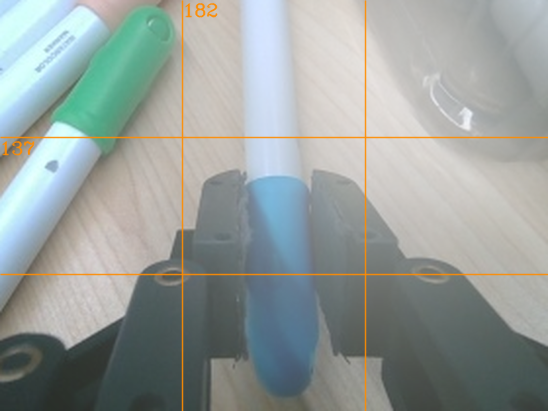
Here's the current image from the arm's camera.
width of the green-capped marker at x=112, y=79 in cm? Around 1.7 centimeters.
